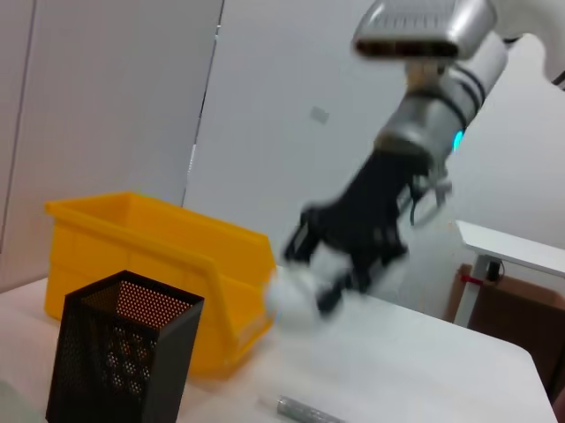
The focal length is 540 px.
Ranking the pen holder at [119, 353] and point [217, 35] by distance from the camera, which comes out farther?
Point [217, 35] lies farther out.
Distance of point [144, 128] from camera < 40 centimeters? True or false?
False.
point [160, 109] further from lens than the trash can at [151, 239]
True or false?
True.
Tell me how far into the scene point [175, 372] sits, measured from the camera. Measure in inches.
About 15.6 inches.
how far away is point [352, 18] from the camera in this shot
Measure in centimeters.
Its depth is about 81.8 centimeters.
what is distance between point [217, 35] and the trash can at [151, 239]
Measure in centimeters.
About 50.7 centimeters, straight-line.
